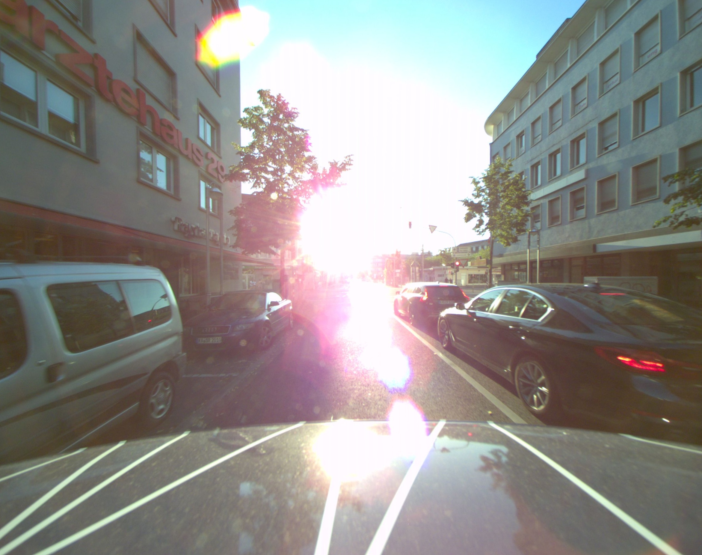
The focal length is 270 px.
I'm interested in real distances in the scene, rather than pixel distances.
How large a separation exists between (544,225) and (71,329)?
75.3ft

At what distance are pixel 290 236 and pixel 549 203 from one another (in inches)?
675

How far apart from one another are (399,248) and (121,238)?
184ft

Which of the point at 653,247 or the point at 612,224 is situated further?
the point at 612,224

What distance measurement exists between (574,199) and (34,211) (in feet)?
75.3

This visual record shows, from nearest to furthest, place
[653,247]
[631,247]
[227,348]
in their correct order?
[227,348], [653,247], [631,247]

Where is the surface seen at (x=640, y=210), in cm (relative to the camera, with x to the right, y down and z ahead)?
(1315, -305, 1254)

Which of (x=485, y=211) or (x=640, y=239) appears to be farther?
(x=485, y=211)

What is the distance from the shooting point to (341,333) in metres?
8.65

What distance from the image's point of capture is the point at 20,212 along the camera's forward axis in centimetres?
543

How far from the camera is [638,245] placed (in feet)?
36.3

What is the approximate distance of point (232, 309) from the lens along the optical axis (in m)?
7.92

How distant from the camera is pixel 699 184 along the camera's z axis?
6.51 m

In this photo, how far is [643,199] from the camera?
1258 centimetres

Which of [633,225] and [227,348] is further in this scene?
[633,225]

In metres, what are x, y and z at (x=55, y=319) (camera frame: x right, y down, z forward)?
(-2.22, 0.31, 2.03)

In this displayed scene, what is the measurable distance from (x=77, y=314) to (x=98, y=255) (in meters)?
6.64

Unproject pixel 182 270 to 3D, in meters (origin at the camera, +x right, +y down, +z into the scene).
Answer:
(-6.91, -0.26, 11.12)

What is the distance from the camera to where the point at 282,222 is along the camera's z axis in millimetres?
12300

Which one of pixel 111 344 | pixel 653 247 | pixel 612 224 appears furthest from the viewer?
pixel 612 224

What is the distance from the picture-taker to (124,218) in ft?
26.2

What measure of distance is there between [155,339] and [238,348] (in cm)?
250

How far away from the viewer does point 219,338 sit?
5.39 meters
